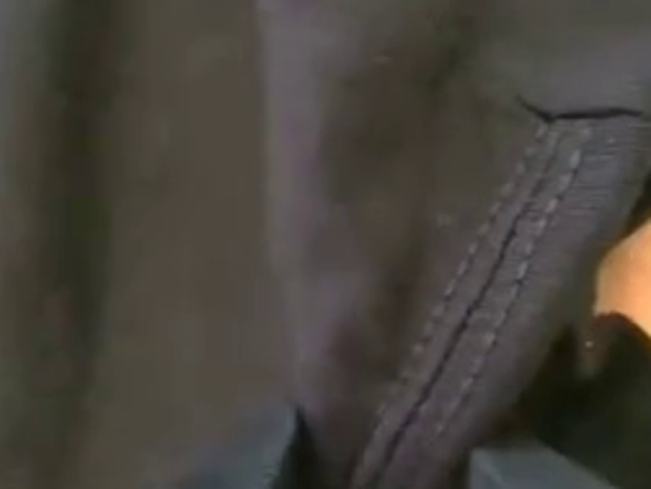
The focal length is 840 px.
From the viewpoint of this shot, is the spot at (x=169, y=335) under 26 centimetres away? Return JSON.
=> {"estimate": true}
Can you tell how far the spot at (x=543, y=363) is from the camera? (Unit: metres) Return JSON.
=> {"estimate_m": 0.095}
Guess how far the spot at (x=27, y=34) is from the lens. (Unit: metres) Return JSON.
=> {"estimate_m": 0.121}
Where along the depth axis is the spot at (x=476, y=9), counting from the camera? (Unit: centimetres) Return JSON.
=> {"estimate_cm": 10.1}
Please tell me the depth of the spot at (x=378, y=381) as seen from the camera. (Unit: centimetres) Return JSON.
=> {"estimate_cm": 9.7}
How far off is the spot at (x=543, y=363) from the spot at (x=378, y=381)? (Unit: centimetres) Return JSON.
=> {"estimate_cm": 1.9}
